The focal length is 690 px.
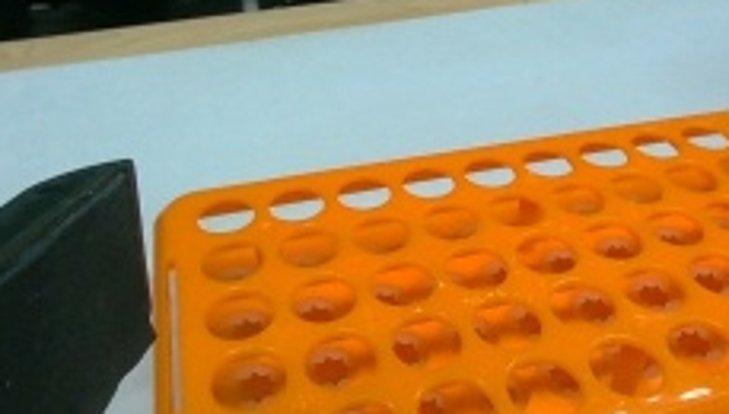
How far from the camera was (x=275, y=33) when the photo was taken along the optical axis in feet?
1.62

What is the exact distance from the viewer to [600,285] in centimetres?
19.5

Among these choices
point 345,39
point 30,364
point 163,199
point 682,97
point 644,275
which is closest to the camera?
point 30,364

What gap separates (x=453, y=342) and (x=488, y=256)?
0.115 ft

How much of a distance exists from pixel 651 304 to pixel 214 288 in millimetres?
126

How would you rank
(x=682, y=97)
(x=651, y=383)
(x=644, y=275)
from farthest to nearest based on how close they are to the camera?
(x=682, y=97)
(x=644, y=275)
(x=651, y=383)

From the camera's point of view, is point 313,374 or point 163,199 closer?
point 313,374

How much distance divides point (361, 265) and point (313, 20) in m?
0.35

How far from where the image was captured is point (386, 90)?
15.38 inches

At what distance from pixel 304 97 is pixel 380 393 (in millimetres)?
244

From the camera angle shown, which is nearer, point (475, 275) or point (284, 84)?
point (475, 275)

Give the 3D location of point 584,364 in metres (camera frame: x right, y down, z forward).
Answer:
(0.055, 0.040, 0.173)

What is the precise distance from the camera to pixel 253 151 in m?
0.34

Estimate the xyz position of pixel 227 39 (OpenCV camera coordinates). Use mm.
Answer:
(-96, -118, 488)

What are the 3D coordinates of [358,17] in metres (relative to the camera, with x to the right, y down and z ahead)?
(-0.004, -0.145, 0.522)

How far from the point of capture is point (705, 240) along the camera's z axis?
208 mm

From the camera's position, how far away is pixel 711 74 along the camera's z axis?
39.8 centimetres

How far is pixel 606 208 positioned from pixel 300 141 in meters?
0.17

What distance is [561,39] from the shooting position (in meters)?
0.44

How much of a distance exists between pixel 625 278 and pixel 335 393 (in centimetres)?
9.0

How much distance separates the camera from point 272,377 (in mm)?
179

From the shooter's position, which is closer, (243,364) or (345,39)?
(243,364)

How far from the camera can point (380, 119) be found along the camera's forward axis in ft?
1.20
